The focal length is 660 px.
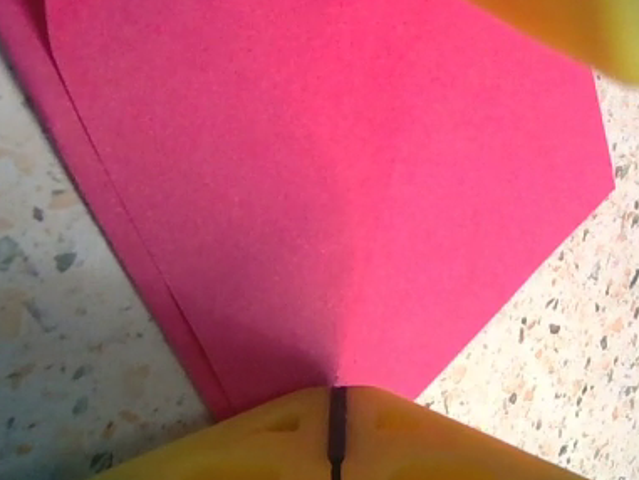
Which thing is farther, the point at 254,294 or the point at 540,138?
the point at 540,138

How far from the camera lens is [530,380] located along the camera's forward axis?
13.3 centimetres

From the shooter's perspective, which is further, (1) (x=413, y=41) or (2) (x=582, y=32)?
(1) (x=413, y=41)

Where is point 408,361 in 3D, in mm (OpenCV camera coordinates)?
(14, 19, 108)

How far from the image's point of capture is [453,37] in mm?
99

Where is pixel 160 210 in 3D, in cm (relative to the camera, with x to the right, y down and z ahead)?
(-1.8, -0.3, 7.5)

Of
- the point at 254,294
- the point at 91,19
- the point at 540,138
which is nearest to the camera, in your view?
the point at 91,19

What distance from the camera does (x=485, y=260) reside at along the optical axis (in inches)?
4.56

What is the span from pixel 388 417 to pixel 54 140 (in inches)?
1.98

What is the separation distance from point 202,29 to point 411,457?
53 millimetres

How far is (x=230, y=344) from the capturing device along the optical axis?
0.085m

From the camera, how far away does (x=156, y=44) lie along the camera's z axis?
7.0cm

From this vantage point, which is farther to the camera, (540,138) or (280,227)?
(540,138)

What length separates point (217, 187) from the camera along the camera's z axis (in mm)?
79

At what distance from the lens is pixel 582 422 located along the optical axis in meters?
0.150

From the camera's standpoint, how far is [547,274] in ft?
0.426

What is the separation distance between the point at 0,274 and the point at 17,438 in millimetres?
18

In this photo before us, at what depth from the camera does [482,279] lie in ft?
0.382

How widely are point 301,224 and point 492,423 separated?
6.4 centimetres

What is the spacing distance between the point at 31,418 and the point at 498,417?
8.8cm

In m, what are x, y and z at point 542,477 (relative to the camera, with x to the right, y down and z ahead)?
(0.022, 0.024, 0.067)

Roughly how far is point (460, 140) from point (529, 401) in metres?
0.060

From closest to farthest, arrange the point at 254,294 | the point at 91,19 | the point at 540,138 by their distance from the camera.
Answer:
the point at 91,19
the point at 254,294
the point at 540,138
